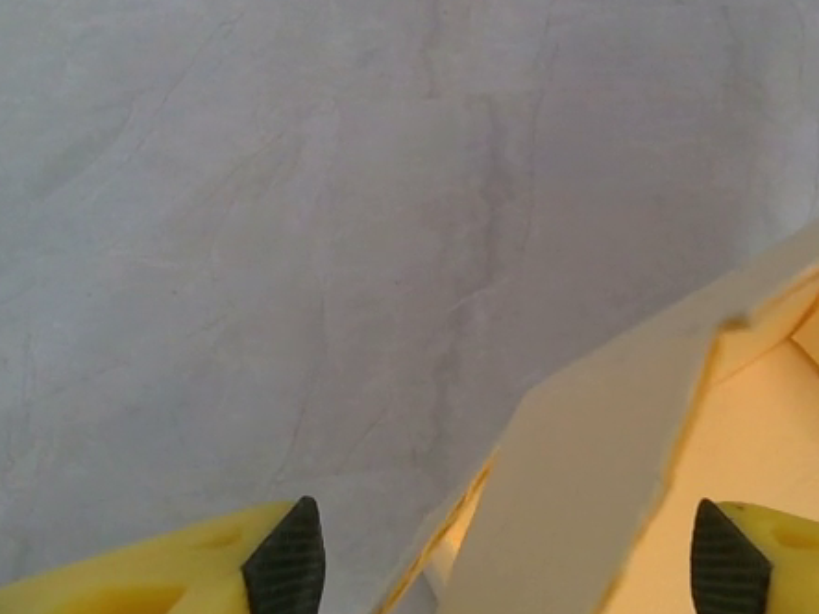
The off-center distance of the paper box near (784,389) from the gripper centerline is 9.4 cm right.
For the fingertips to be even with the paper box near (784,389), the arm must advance 13.1 cm.
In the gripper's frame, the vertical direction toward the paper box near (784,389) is down.
